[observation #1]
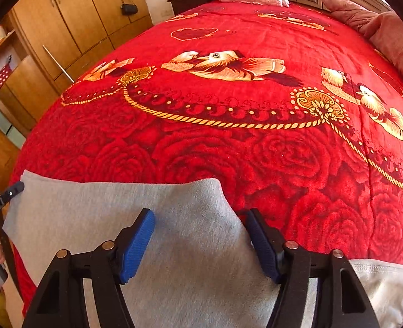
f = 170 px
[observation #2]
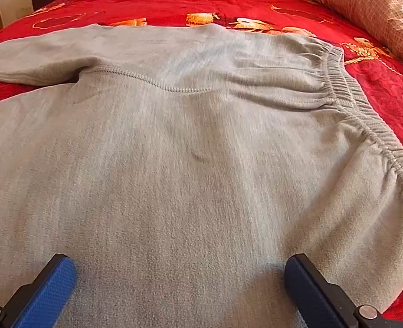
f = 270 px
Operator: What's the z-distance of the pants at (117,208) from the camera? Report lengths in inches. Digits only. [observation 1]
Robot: 4.8
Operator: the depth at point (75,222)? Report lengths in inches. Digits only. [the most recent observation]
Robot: 4.5
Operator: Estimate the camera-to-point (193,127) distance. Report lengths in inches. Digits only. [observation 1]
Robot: 6.6
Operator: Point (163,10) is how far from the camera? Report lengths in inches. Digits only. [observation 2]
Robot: 18.7
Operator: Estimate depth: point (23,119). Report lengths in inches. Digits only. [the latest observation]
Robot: 6.5
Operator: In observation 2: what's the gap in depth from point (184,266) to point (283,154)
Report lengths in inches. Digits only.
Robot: 1.7
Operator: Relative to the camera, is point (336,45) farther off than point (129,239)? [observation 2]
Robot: yes
